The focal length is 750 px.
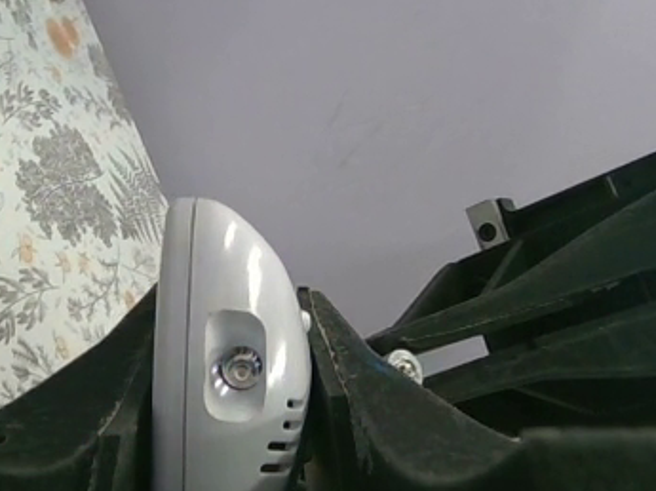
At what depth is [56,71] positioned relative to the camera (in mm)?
603

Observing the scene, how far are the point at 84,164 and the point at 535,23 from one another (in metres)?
0.46

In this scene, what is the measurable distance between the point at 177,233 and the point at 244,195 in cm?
72.5

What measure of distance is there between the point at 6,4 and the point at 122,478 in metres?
0.57

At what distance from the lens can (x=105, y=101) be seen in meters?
0.69

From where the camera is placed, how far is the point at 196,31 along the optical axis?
78.5 centimetres

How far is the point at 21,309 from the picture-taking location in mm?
422

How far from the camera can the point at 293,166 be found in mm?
801

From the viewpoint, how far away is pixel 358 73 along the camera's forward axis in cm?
77.9

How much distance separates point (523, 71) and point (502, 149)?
8.0 centimetres

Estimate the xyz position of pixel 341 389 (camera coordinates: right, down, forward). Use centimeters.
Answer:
(0.1, 1.7, 9.3)

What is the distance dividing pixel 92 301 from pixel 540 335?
0.40 metres

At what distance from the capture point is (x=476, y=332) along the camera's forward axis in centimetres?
17.6

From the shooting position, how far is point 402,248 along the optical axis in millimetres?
807

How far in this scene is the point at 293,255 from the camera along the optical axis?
0.82 metres

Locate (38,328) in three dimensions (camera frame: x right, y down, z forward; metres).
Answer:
(-0.173, 0.050, 0.433)

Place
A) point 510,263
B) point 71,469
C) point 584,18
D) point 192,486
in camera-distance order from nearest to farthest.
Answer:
point 71,469
point 192,486
point 510,263
point 584,18

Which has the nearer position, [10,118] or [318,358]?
[318,358]

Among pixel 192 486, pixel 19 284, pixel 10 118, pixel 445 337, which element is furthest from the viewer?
pixel 10 118

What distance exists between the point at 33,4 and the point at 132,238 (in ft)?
0.71

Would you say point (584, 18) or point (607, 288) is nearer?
point (607, 288)

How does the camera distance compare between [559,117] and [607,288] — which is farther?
[559,117]

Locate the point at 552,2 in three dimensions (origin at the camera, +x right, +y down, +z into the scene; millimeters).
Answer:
(220, -240, 751)
